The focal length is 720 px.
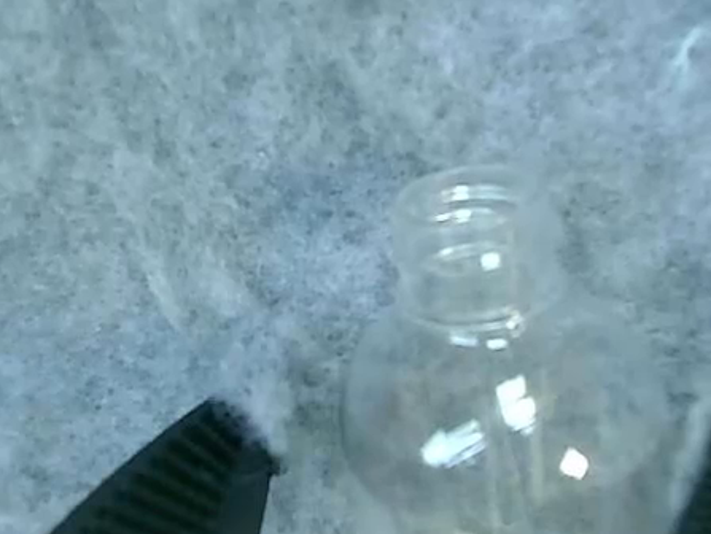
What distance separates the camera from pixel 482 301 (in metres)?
0.11

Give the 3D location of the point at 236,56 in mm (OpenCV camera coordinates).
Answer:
(-16, -28, 94)

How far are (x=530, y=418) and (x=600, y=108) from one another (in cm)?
4.6

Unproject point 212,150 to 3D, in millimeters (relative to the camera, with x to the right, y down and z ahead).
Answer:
(-20, -16, 99)

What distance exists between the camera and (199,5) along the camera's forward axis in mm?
91

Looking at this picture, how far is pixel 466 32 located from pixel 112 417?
8.2cm

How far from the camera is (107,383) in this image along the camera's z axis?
11.6 cm

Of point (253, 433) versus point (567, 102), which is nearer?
point (567, 102)

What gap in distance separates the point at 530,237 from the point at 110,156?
0.200 feet

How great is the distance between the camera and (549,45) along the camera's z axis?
9.4 centimetres

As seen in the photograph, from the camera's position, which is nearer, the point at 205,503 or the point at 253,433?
the point at 205,503

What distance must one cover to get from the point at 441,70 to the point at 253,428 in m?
0.07

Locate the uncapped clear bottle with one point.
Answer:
[474, 263]

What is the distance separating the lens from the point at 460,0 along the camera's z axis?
3.61 inches

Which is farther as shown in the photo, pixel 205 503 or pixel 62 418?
pixel 62 418

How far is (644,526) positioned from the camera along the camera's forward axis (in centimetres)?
11.8

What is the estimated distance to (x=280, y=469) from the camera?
0.12m

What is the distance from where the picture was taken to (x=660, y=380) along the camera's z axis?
4.47 inches
